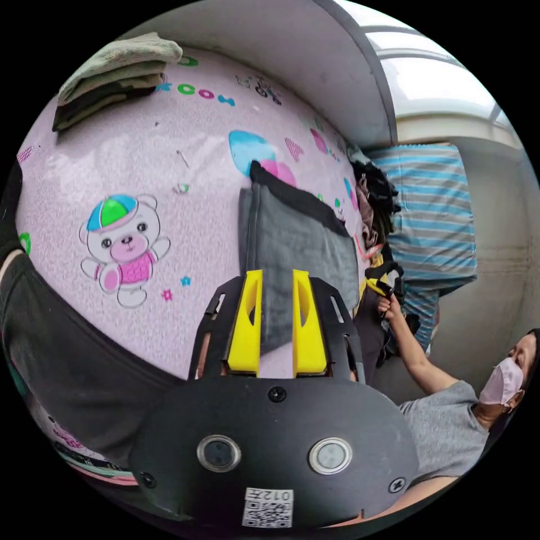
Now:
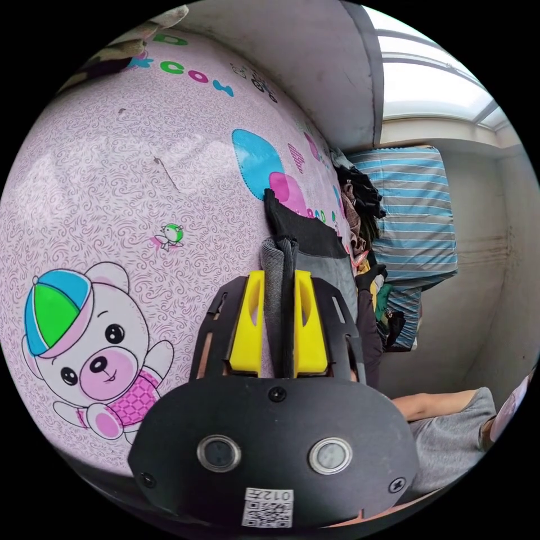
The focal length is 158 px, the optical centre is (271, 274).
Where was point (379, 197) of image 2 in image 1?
[395, 192]
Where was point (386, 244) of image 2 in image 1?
[404, 242]
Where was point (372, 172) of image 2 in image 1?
[390, 168]
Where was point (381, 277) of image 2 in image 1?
[395, 273]
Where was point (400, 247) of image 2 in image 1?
[418, 245]
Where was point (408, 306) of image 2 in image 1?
[424, 309]
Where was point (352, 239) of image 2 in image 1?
[364, 231]
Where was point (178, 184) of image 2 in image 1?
[191, 167]
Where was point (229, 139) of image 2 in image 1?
[227, 140]
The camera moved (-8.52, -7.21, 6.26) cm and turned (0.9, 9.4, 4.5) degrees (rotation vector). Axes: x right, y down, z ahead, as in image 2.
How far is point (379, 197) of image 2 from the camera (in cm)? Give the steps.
Match in image 1: (395, 192)
Lens distortion: too large to triangulate
Depth ~ 83.9 cm
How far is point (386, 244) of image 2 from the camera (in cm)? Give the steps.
Match in image 1: (404, 242)
Lens distortion: too large to triangulate
Depth ~ 106.4 cm
